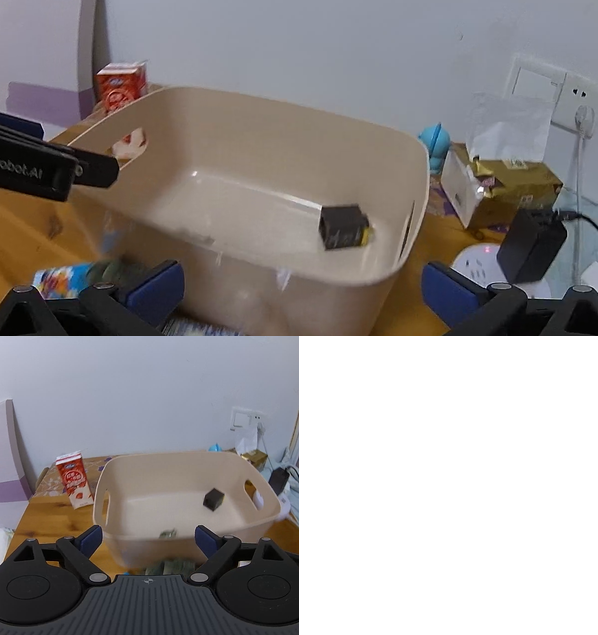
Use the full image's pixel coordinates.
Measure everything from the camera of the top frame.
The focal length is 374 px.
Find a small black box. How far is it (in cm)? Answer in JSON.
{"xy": [344, 226], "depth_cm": 34.9}
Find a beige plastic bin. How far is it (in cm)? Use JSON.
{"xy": [291, 112], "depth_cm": 37.0}
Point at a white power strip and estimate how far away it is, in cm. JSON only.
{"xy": [476, 264], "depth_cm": 31.6}
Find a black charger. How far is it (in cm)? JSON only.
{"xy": [530, 244], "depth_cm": 26.6}
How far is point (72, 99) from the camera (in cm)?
65.2
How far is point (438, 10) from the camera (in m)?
0.463
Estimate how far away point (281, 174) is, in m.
0.411
